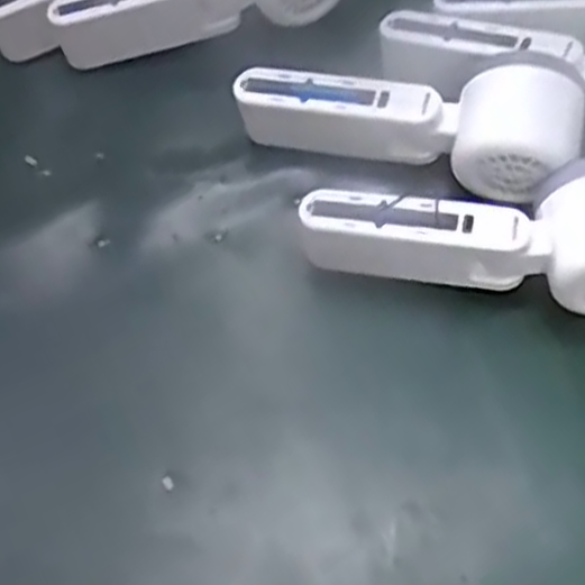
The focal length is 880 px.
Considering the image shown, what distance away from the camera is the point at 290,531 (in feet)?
1.219

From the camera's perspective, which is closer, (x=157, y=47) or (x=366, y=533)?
(x=366, y=533)

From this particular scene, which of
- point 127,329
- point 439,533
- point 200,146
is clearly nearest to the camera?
point 439,533

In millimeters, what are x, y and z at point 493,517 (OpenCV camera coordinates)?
(83, 92, 369)

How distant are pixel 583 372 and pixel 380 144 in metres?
0.143

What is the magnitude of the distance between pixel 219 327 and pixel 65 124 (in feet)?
0.482

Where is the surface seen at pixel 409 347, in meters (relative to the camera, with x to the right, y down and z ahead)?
(0.053, 0.025, 0.407)

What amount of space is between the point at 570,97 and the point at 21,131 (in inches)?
10.95

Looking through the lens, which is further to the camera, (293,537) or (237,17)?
(237,17)

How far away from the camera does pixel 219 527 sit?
1.222ft

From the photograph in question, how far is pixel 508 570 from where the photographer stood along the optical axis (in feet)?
1.182

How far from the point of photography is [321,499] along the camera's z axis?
1.233 feet

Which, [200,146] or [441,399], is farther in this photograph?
[200,146]

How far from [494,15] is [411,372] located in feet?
0.633

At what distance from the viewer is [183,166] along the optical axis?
467 millimetres

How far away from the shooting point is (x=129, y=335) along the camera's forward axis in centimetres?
41.7

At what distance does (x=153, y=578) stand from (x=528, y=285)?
212 millimetres

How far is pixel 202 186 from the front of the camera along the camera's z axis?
1.513 feet

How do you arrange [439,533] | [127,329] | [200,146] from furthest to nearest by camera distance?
[200,146] → [127,329] → [439,533]

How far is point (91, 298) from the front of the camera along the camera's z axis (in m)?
0.419

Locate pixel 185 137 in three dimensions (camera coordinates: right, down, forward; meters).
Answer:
(-0.058, -0.084, 0.474)

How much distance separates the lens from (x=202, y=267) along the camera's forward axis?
0.430 m

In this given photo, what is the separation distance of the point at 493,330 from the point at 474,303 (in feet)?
0.051
